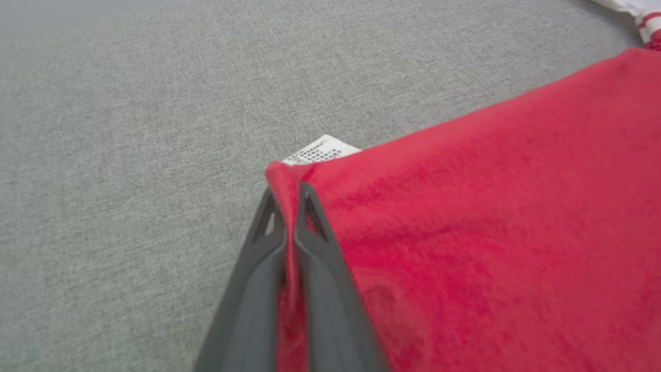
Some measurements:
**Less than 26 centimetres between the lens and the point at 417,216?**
yes

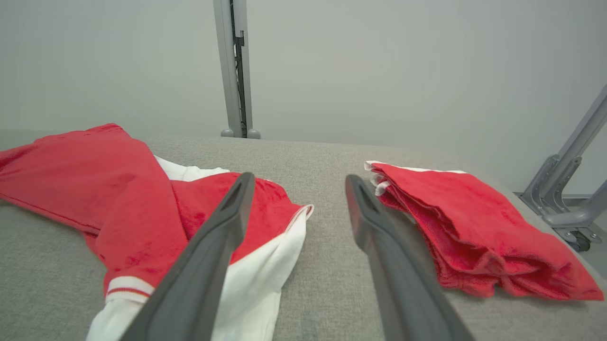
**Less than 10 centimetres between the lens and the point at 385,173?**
no

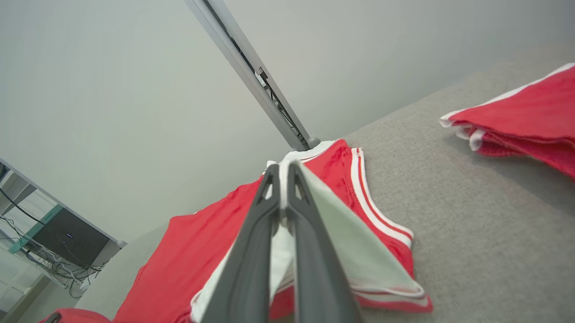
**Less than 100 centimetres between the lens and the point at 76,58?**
yes

